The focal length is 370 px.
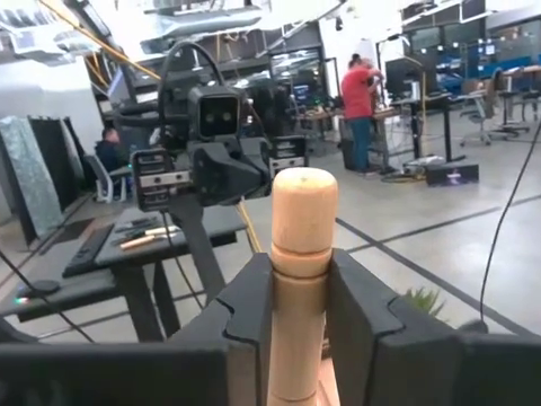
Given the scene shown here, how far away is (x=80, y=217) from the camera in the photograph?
5.075 m

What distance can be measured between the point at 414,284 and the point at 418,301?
197.1 cm

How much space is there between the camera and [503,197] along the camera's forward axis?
11.778 ft

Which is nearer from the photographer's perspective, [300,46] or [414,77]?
[414,77]

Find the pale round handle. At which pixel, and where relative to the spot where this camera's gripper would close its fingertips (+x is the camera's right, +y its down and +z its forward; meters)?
(304, 271), offset (0.002, -0.001, -0.014)

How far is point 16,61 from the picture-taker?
5143 millimetres

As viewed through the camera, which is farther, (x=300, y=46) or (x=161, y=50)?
(x=300, y=46)

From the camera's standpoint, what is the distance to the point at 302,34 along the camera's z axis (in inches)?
252.62

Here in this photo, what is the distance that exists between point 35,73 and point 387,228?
5.430 meters

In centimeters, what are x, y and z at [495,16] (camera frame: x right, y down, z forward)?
(360.2, -299.0, 592.5)

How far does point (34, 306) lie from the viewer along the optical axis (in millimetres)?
1015

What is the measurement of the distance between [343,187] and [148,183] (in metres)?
4.686

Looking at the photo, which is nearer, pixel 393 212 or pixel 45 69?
pixel 393 212

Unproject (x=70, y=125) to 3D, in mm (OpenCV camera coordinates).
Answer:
(-3107, -1198, 5553)

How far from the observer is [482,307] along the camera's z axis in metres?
2.104

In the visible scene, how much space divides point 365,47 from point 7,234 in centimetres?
632.3

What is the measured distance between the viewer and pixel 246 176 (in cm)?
30.3

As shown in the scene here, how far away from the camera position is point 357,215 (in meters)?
3.835
